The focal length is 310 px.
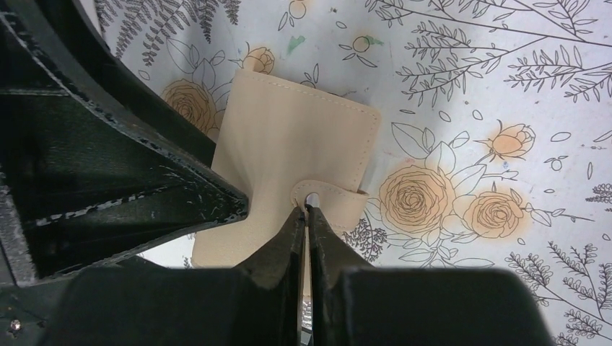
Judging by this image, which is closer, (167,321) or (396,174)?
(167,321)

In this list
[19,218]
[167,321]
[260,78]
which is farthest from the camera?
[260,78]

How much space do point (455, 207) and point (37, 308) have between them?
33.5cm

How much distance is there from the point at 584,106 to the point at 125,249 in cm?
21.0

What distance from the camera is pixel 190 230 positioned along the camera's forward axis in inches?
5.23

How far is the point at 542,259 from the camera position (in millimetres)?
164

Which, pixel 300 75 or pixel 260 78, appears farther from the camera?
pixel 300 75

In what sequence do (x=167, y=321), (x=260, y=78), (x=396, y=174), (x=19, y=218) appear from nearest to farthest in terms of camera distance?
(x=167, y=321) < (x=19, y=218) < (x=260, y=78) < (x=396, y=174)

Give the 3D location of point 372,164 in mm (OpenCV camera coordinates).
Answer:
(35, -7, 174)

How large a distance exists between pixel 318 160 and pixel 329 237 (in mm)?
50

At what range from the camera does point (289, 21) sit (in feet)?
0.55

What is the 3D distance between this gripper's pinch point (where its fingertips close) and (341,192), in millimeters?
19

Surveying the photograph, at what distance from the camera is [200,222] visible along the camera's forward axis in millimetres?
135

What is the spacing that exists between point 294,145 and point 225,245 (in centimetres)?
6.3

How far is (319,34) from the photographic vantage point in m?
0.17

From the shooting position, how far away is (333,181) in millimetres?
149

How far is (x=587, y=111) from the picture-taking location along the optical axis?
0.14m

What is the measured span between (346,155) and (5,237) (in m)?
0.12

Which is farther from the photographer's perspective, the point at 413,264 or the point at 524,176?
the point at 413,264

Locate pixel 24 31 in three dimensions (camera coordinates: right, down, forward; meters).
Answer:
(-0.069, -0.035, 0.075)

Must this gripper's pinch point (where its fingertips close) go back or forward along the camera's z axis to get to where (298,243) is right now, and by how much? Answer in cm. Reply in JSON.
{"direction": "back", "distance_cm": 4.8}

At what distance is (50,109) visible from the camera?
0.304 feet

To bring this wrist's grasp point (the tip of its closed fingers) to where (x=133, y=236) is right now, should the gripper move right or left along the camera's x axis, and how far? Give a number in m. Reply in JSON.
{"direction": "left", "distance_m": 0.068}

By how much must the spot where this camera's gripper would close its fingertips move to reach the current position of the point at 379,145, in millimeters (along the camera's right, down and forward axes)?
(39, -35, 21)

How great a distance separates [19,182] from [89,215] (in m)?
0.03

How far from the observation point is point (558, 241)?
0.16 meters

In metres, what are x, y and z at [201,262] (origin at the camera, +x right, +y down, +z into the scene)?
(-0.056, 0.045, 0.164)
